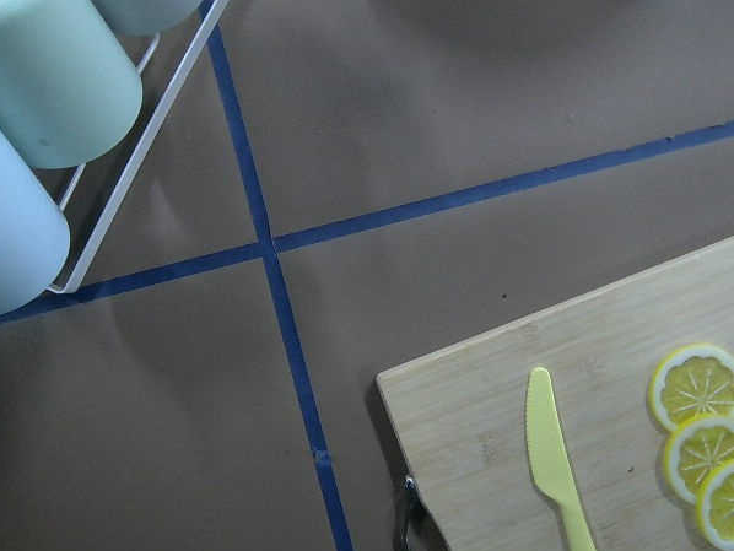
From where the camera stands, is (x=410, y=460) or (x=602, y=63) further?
(x=602, y=63)

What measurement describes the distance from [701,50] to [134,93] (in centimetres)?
34.6

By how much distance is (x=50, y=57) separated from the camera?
0.726 feet

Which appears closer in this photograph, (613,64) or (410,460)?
(410,460)

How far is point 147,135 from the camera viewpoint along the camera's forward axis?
348 mm

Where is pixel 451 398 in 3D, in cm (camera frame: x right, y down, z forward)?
(5.0, 7.3, 34.2)

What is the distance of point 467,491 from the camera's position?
1.117 ft

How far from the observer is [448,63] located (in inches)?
14.32

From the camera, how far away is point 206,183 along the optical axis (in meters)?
0.355

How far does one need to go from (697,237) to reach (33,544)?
453 millimetres

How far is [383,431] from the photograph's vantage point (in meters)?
0.353

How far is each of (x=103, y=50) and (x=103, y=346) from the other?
182 millimetres

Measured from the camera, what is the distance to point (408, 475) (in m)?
0.344

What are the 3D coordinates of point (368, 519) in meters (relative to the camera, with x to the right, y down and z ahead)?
(0.001, 0.150, 0.350)

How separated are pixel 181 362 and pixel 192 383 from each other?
15 millimetres

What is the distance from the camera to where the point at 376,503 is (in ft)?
1.151

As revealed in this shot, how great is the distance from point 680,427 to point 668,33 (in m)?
0.249

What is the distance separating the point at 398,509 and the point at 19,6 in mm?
317

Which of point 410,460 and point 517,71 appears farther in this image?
point 517,71

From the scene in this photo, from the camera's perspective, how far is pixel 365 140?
36.0 centimetres

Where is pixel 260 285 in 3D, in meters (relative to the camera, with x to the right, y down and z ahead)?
(-0.066, 0.006, 0.354)
